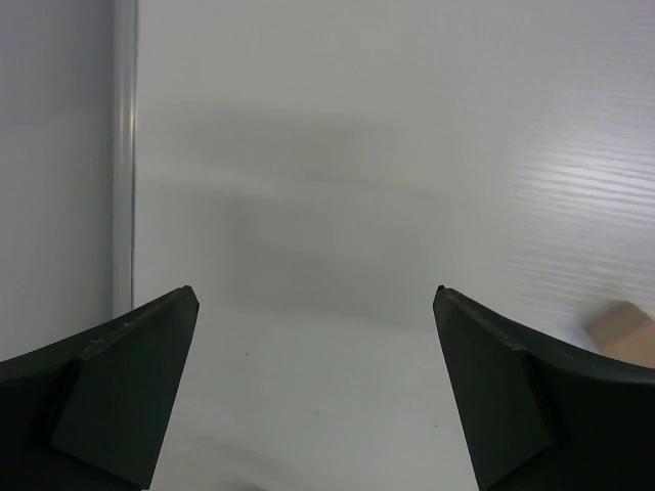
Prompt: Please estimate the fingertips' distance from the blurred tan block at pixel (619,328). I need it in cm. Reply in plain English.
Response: The straight-line distance between the gripper tips and the blurred tan block at pixel (619,328) is 17.6 centimeters.

